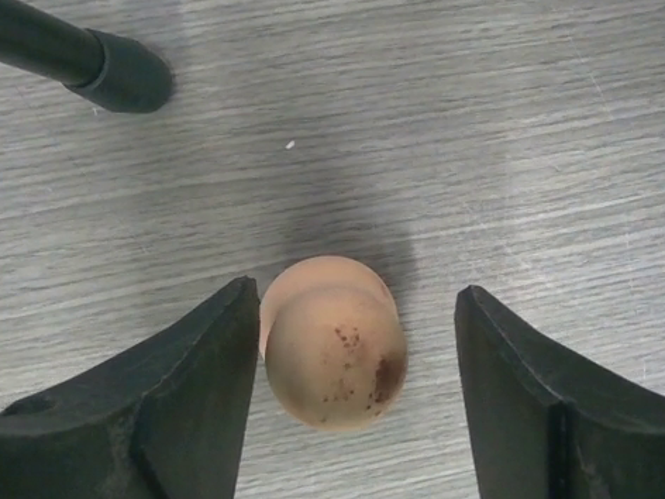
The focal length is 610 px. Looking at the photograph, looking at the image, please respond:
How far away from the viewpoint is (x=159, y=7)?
6.40 inches

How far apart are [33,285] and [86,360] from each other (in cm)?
2.5

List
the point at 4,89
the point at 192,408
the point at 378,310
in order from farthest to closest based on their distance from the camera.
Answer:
the point at 4,89, the point at 378,310, the point at 192,408

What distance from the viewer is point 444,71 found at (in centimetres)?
16.8

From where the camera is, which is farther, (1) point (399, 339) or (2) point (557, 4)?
(2) point (557, 4)

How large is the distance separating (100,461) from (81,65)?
0.10m

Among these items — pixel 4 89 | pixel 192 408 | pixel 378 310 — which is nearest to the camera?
pixel 192 408

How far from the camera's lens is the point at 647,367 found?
0.18m

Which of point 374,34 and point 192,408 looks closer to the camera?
point 192,408

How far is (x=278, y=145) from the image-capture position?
16.9 cm

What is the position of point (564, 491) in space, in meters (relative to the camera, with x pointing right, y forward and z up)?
(0.027, 0.070, -0.028)

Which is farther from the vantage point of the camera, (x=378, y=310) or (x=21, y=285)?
(x=21, y=285)

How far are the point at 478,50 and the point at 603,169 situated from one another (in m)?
0.05

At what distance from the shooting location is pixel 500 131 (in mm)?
171

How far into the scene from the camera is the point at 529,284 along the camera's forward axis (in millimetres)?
178

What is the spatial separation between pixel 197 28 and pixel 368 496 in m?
0.14

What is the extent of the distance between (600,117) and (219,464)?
0.454ft

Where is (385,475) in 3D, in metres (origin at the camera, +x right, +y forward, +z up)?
(0.016, 0.184, -0.068)

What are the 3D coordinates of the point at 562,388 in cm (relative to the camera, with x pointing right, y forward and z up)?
(3.1, 8.2, -1.9)

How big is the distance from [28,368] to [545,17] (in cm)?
17.5

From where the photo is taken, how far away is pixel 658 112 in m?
0.17

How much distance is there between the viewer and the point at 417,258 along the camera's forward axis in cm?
17.5

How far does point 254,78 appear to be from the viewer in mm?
166
